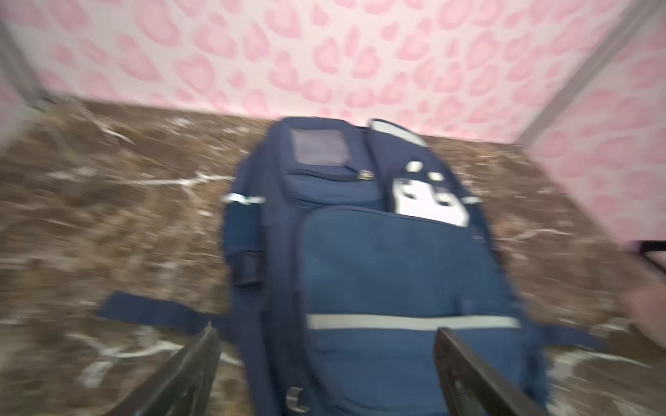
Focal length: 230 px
the point at [215, 268] observed depth (cm)	29.2
nearer of the point at [95, 207] and the point at [512, 226]	point at [95, 207]
the point at [215, 268] → the point at [577, 330] length (cm)	51.5
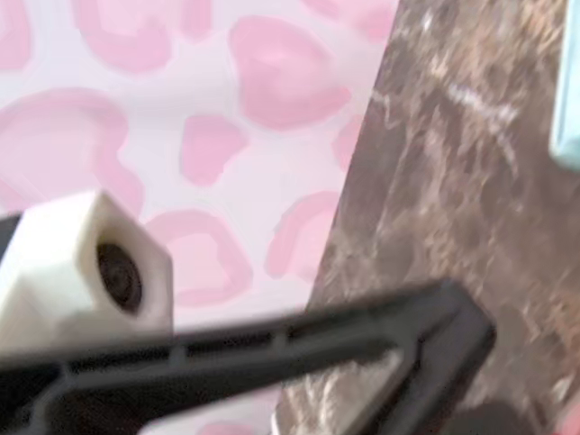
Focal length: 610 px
the point at [431, 149] observed depth (cm)	21.9
nearer of the point at [333, 283] and the point at [26, 279]	point at [26, 279]
the point at [26, 279] → the point at [233, 146] length (cm)	21.7
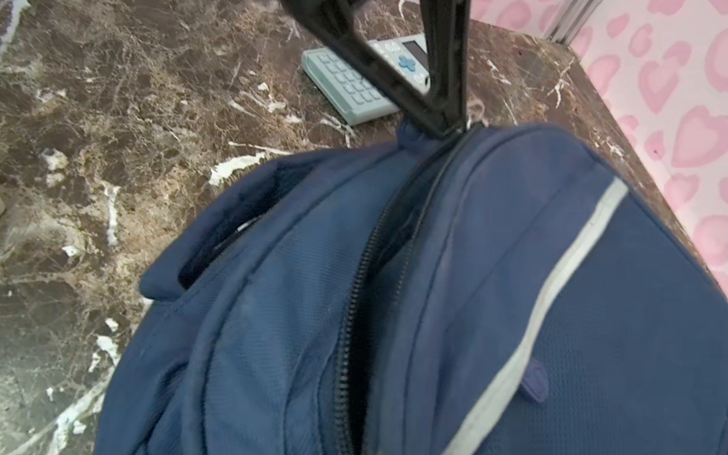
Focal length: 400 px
the point at [70, 234] observed depth (cm)	24.7
nearer of the point at [219, 380] and the point at [188, 149]	point at [219, 380]
the point at [70, 234] → the point at [188, 149] length (cm)	9.4
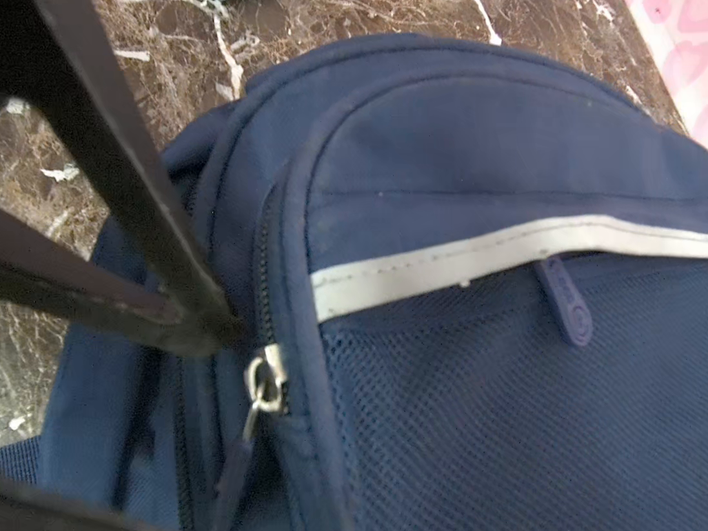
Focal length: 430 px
the point at [667, 25] observed depth (cm)	46.9
nearer of the point at [479, 184] and the point at [86, 102]	point at [86, 102]
the point at [301, 26] → the point at [275, 410] length (cm)	27.9
